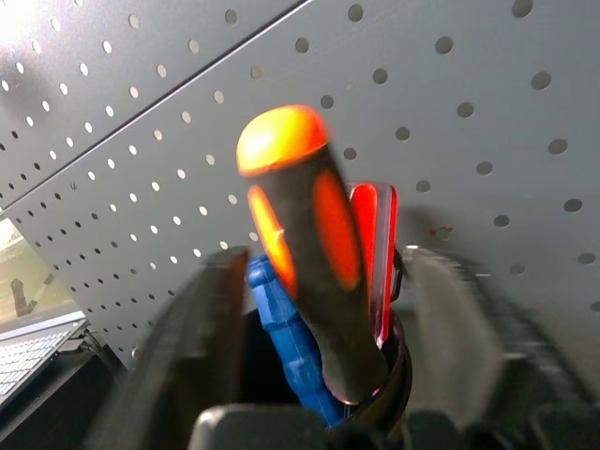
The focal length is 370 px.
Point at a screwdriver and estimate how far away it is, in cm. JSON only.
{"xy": [305, 222], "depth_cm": 8.9}
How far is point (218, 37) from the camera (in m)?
0.179
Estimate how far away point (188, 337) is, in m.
0.073
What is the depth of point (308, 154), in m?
0.085
